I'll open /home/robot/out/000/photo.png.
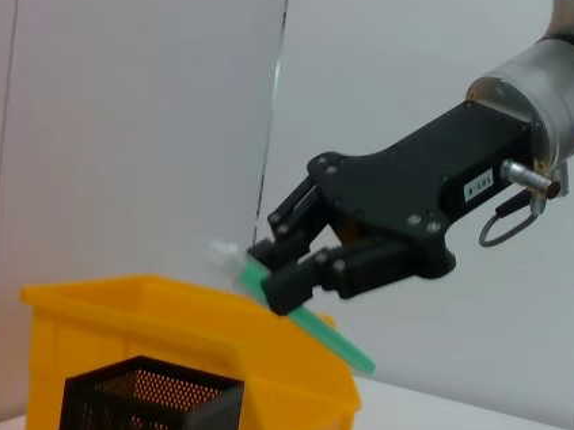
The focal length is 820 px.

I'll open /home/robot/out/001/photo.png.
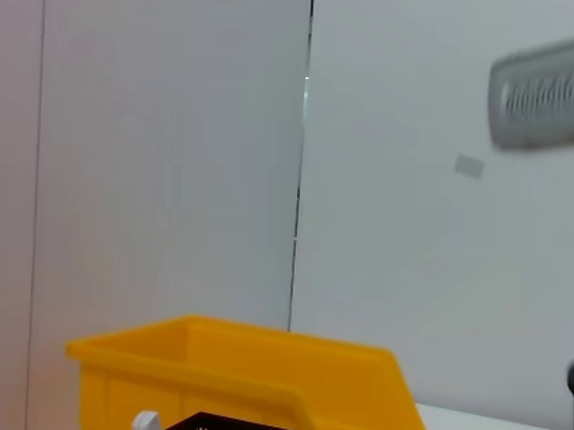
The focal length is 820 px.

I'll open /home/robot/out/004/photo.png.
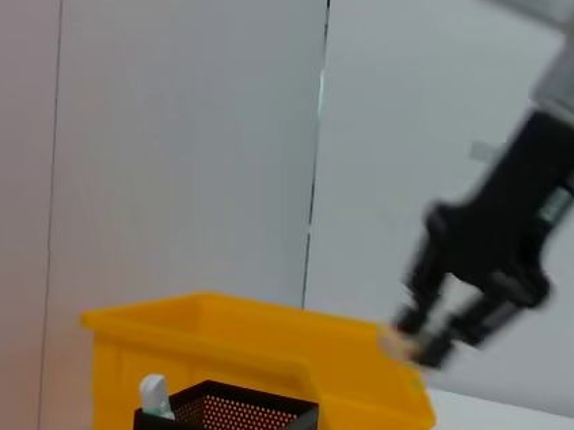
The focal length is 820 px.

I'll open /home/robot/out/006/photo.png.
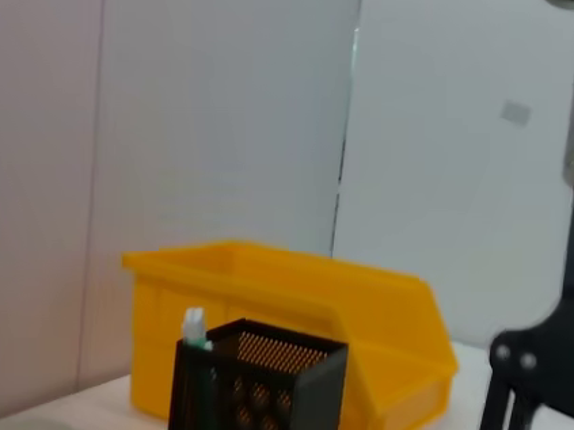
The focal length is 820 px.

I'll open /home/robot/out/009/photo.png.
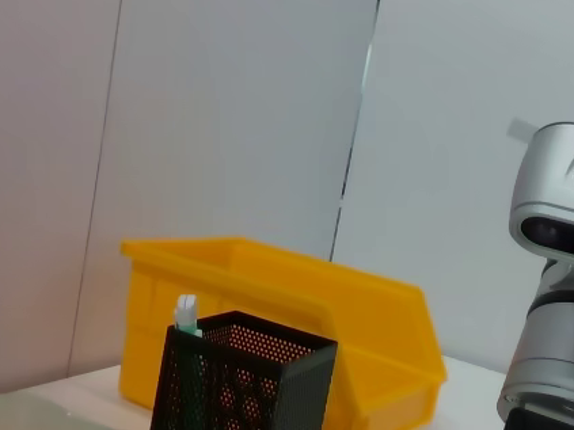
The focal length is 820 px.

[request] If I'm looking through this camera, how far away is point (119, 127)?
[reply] Approximately 66.2 centimeters.
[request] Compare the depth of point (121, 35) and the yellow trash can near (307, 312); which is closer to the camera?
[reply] The yellow trash can near (307, 312).
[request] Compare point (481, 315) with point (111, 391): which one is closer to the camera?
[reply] Point (111, 391).
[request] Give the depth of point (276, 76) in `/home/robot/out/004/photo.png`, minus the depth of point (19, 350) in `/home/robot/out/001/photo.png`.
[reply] 26.7 centimeters.
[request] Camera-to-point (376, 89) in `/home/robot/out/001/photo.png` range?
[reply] Approximately 91.6 centimeters.
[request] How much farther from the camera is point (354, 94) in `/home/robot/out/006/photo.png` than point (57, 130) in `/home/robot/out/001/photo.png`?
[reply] 35.3 centimeters.
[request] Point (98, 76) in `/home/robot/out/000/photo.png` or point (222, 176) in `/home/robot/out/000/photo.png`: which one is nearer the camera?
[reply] Point (98, 76) in `/home/robot/out/000/photo.png`.
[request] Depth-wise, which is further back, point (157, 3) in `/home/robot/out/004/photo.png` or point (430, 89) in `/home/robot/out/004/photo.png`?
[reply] Point (430, 89) in `/home/robot/out/004/photo.png`.
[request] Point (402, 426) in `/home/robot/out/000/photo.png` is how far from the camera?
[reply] Approximately 77.8 centimeters.
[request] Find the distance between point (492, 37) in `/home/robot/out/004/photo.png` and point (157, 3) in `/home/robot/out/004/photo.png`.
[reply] Approximately 36.7 centimeters.
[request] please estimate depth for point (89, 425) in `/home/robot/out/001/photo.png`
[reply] Approximately 56.6 centimeters.
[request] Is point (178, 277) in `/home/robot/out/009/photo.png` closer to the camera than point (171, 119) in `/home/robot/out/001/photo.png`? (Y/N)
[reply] Y.
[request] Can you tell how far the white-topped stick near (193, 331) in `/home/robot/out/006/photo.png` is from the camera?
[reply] Approximately 43.1 centimeters.
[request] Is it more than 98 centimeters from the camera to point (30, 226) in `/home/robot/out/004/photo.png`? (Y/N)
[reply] N.
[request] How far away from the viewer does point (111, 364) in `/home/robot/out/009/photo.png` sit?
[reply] Approximately 71.7 centimeters.
